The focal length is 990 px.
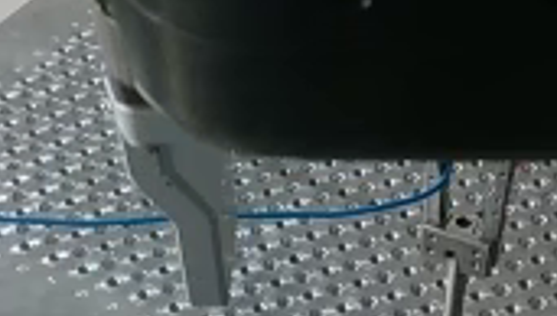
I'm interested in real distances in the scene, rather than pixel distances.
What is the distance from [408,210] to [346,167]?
52 mm

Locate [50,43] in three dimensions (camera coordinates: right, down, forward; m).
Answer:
(-0.161, -0.080, 0.720)

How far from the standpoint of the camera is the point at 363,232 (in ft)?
1.86

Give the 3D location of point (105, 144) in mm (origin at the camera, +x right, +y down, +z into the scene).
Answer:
(-109, -8, 634)

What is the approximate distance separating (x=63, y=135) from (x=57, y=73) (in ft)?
0.22

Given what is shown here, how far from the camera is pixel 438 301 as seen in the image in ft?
1.73

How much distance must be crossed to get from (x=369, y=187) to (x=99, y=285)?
0.556 feet

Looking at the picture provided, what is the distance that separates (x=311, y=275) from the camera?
1.785ft

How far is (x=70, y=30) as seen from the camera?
73.1 centimetres

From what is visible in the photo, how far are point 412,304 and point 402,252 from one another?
0.126 feet

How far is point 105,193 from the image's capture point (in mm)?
601

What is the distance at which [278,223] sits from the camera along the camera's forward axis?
576 millimetres

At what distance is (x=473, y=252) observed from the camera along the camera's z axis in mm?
409

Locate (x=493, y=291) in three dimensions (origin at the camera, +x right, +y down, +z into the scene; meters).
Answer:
(0.117, 0.073, 0.531)

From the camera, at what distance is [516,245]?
1.822ft

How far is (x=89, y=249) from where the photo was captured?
567mm
